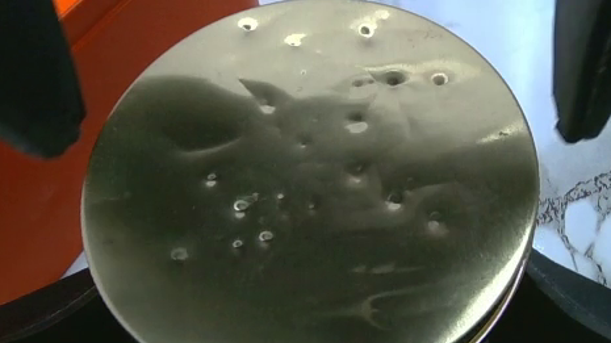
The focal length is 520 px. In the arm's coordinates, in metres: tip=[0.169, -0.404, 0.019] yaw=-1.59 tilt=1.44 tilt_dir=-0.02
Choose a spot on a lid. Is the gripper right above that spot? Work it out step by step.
Lid: pixel (312, 185)
Going straight down, the gripper lands at: (336, 234)
Offset right in the picture ~ 0.000 m
Offset up in the picture ~ -0.019 m, after correcting for the viewing angle (in raw pixels, the point is above the landing spot)
Picture right, in the arm's axes = (cos(yaw), sin(yaw)) = (cos(-1.59), sin(-1.59)) = (-0.019, -1.000)
Picture up, in the arm's axes = (-sin(yaw), cos(yaw)) = (1.000, -0.019)
Move = offset right * picture right + offset up * picture up = 0.000 * (-0.019, -1.000) + (-0.019) * (1.000, -0.019) = (-0.019, 0.000) m
New position = tip + move = (0.169, -0.404) + (-0.019, 0.000) = (0.150, -0.404) m
Length of the move = sqrt((-0.019)**2 + 0.000**2) = 0.019 m
Lined up (within 0.02 m)? 0.019 < 0.02, so yes
